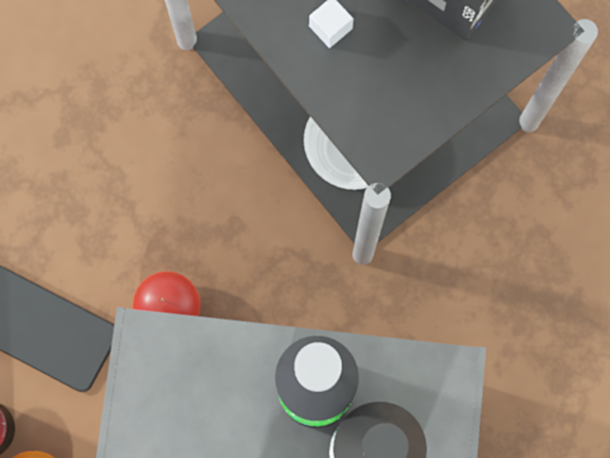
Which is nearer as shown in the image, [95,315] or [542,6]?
[542,6]

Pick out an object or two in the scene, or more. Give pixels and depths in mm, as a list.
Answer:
- block (331,22): 1081 mm

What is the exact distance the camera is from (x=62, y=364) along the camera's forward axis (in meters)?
1.33

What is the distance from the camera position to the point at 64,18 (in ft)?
4.63

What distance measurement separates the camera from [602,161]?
138.0 centimetres

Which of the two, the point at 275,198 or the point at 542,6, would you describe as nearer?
the point at 542,6

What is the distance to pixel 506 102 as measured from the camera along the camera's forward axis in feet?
4.55

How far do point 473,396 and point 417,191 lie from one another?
0.36m

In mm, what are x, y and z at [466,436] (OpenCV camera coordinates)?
(131, 169, 1050)

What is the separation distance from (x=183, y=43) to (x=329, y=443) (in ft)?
1.71

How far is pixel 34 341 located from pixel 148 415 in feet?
1.06

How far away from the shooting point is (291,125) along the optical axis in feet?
4.53

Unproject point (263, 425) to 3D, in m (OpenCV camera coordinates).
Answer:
(-0.034, 0.160, 1.052)

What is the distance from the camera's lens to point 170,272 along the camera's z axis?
1.31 meters

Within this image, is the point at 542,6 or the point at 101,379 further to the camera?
the point at 101,379

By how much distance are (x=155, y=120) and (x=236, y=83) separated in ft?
0.32

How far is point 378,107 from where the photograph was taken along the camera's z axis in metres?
1.09

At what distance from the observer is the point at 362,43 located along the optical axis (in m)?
1.10
